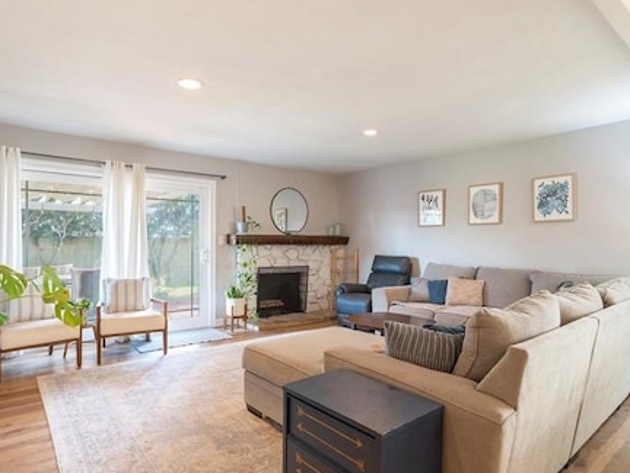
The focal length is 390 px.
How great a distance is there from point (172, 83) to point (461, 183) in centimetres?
365

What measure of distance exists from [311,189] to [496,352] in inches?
196

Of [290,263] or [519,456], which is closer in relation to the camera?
[519,456]

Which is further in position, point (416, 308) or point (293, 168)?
point (293, 168)

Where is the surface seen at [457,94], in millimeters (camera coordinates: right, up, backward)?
(1060, 1055, -3044)

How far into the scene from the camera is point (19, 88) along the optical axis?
282 centimetres

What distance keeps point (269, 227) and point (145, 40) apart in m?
3.67

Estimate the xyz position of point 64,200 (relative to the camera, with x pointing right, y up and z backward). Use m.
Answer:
(-2.71, 0.38, -4.10)

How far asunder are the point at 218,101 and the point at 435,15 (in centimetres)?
176

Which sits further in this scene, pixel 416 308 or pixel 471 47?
pixel 416 308

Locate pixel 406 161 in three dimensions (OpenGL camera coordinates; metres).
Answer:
(1.26, 1.03, -5.55)

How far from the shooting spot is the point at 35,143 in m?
3.88

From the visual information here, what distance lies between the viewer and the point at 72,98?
9.93 ft

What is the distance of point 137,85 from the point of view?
280cm

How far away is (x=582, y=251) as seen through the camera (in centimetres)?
405

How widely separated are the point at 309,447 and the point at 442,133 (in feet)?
11.6

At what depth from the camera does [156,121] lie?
3.63m

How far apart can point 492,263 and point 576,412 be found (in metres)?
2.98

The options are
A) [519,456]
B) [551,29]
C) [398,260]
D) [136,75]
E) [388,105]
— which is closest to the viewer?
[519,456]

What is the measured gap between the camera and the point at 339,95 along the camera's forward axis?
306 centimetres

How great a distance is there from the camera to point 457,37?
223cm

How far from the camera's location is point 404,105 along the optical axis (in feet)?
10.8

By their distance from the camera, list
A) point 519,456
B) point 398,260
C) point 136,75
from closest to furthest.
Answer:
point 519,456 < point 136,75 < point 398,260
